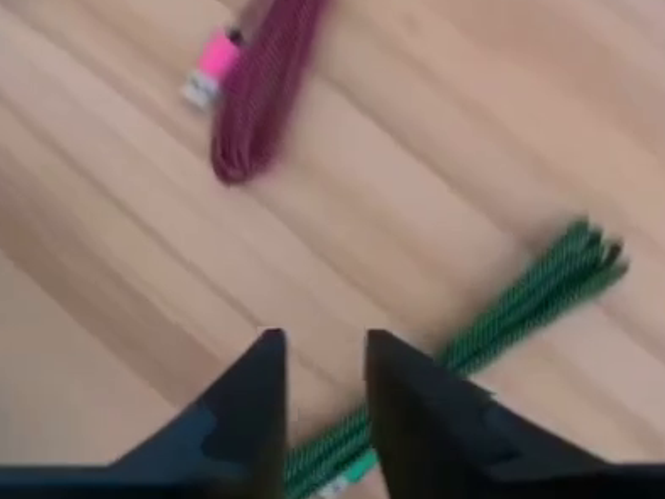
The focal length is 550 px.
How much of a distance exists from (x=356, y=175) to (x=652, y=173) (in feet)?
0.385

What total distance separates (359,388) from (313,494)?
0.047 metres

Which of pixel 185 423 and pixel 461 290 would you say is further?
pixel 461 290

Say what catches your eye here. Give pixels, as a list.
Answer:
- green cable (513, 315)

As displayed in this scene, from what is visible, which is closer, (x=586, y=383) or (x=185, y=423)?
(x=185, y=423)

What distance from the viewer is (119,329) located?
0.743ft

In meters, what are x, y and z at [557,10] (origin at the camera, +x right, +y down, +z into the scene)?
(0.090, -0.096, 0.231)

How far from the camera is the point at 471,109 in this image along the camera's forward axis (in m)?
0.230

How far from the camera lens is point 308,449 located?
0.219 meters

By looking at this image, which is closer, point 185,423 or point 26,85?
point 185,423

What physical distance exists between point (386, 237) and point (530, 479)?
176mm

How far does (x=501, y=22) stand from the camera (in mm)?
231

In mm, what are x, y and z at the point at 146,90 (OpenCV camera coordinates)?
(-80, -68, 229)

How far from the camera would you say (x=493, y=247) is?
22.9 cm

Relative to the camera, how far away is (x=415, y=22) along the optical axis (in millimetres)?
230

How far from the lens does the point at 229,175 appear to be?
0.223 m

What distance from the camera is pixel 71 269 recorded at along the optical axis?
22.7cm

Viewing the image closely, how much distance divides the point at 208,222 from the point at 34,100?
9.4 cm
